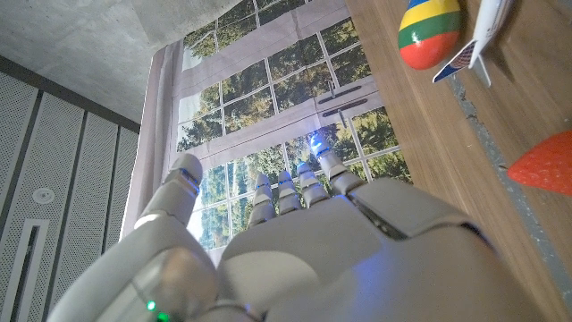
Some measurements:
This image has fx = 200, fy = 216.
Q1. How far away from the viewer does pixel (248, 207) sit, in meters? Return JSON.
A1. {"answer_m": 0.558}

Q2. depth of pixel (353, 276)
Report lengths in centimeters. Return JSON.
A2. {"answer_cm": 5.2}

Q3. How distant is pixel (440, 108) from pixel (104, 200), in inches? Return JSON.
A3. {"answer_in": 62.5}

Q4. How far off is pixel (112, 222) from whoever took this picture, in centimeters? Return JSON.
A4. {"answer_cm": 119.7}

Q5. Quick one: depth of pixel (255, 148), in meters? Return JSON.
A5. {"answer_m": 0.614}

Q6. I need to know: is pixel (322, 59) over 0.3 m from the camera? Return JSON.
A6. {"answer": true}

